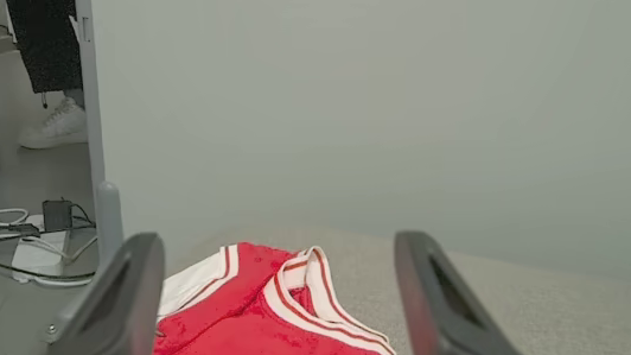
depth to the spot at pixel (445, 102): 75.7 cm
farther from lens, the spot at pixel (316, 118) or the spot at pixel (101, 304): The spot at pixel (316, 118)
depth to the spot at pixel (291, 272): 45.6 cm
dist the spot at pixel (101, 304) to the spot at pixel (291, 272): 37.4 cm
